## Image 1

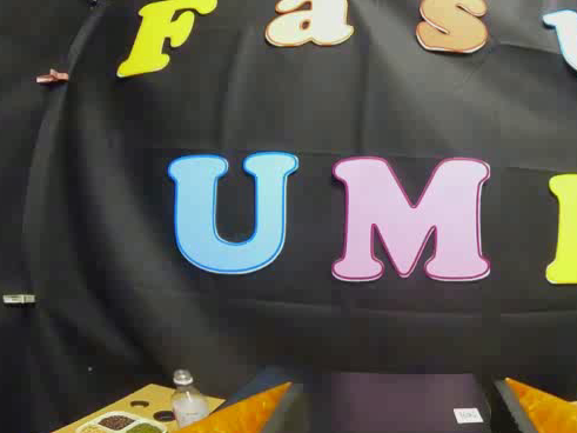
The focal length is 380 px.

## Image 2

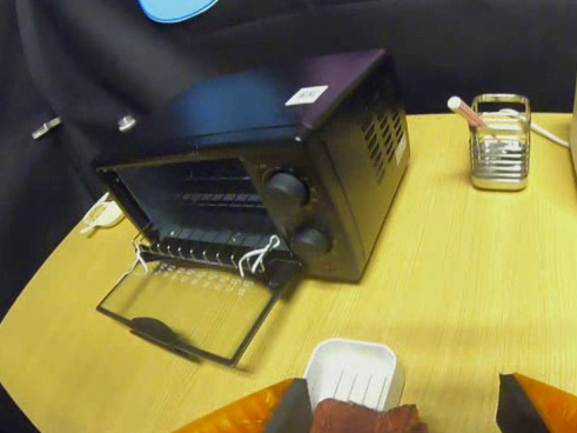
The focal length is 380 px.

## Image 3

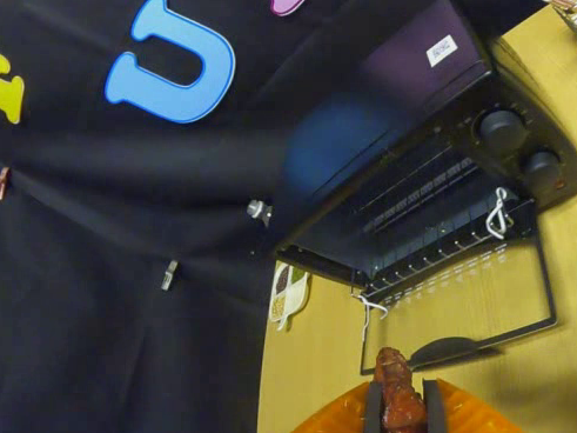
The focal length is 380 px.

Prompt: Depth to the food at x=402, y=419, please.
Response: about 9.4cm

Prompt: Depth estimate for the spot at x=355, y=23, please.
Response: about 68.3cm

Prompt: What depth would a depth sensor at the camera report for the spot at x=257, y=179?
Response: about 102.9cm

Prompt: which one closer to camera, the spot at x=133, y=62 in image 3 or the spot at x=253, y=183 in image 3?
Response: the spot at x=133, y=62 in image 3

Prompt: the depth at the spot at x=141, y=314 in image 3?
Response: about 111.4cm

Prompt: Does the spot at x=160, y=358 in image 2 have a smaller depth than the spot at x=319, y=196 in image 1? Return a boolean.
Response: true

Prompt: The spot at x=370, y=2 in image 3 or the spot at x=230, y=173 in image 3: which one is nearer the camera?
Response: the spot at x=370, y=2 in image 3

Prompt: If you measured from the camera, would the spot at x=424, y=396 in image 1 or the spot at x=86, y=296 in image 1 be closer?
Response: the spot at x=424, y=396 in image 1

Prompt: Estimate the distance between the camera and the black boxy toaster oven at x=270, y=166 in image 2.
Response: about 31.2cm

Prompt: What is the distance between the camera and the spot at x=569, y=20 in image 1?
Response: about 77.9cm

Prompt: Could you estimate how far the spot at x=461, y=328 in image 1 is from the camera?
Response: about 76.7cm

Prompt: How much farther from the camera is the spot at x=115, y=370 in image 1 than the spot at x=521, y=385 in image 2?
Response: 77.5cm

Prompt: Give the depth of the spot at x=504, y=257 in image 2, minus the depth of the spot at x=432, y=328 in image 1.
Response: -44.2cm

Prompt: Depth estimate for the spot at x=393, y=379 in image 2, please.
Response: about 25.4cm

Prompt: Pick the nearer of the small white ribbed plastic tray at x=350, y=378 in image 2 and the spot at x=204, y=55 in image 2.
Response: the small white ribbed plastic tray at x=350, y=378 in image 2

